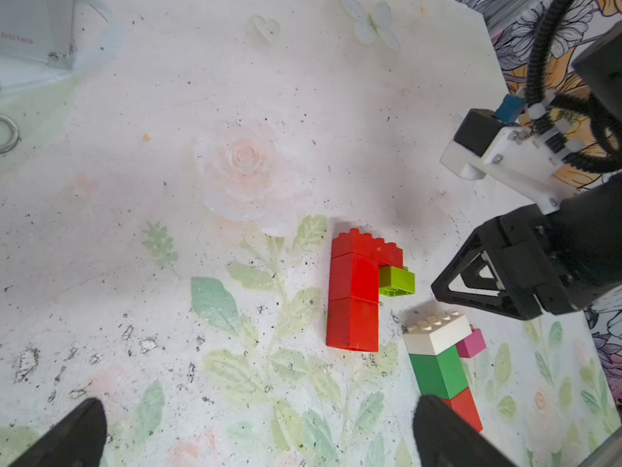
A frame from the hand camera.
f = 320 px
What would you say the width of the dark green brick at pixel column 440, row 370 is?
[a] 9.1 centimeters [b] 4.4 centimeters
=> b
